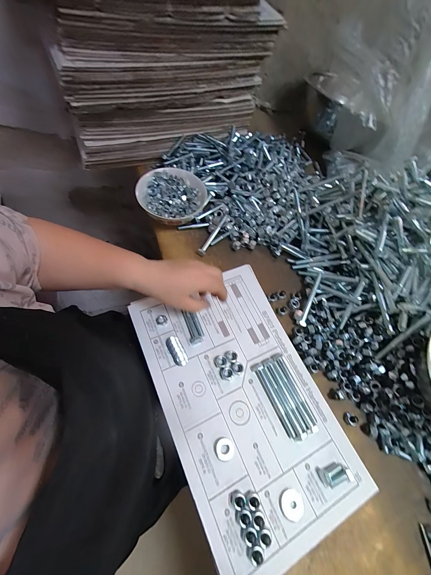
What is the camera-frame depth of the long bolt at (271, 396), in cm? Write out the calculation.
Edges: (258, 364), (296, 437)
Actual span across the line of sight ≈ 12.2 cm
Apparent span = sqrt((296 - 258)^2 + (437 - 364)^2) = 82 px
Focal length ≈ 240 px
Depth = focal length * actual span / apparent span = 240 * 12.2 / 82 = 35.7 cm
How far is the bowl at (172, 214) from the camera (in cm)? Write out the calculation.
Edges: (135, 194), (208, 194)
Actual span across the line of sight ≈ 14.6 cm
Apparent span = 208 - 135 = 73 px
Depth = focal length * actual span / apparent span = 240 * 14.6 / 73 = 48.0 cm
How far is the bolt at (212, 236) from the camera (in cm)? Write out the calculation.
Edges: (226, 214), (199, 255)
Actual span across the line of sight ≈ 9.9 cm
Apparent span = sqrt((226 - 199)^2 + (255 - 214)^2) = 49 px
Depth = focal length * actual span / apparent span = 240 * 9.9 / 49 = 48.5 cm
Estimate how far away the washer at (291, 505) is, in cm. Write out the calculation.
Edges: (291, 488), (292, 522)
Actual span across the line of sight ≈ 4.3 cm
Apparent span = sqrt((292 - 291)^2 + (522 - 488)^2) = 34 px
Depth = focal length * actual span / apparent span = 240 * 4.3 / 34 = 30.4 cm
